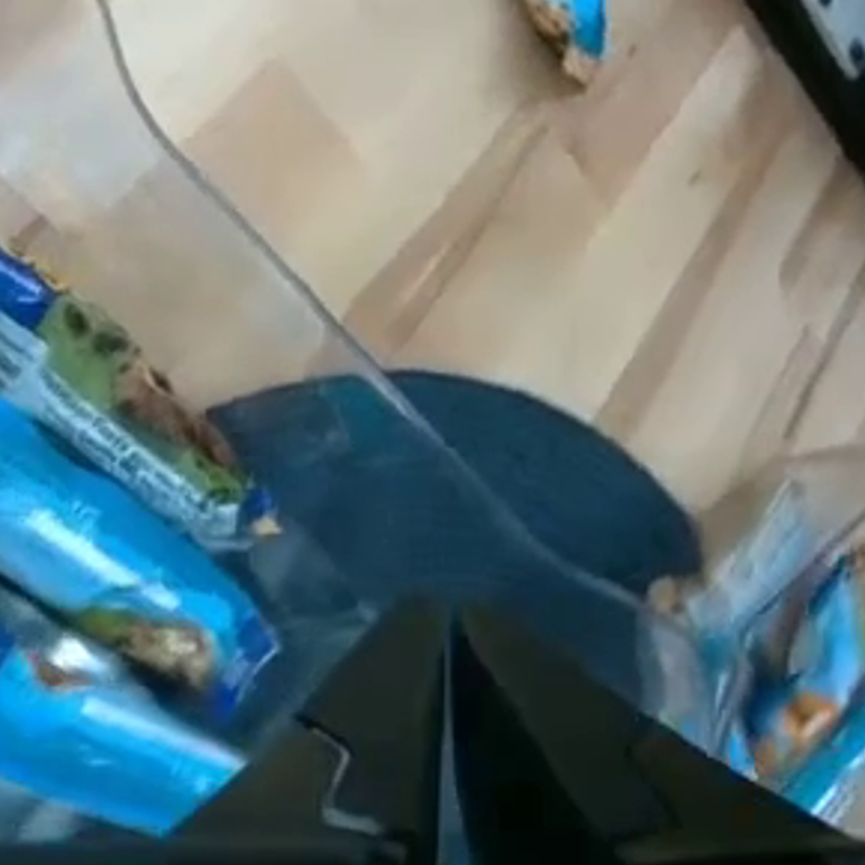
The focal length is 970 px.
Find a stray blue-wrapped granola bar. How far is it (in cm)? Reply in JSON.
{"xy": [22, 329], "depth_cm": 23.6}
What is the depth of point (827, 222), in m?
0.464
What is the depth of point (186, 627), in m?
0.247
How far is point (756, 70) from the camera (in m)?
0.445
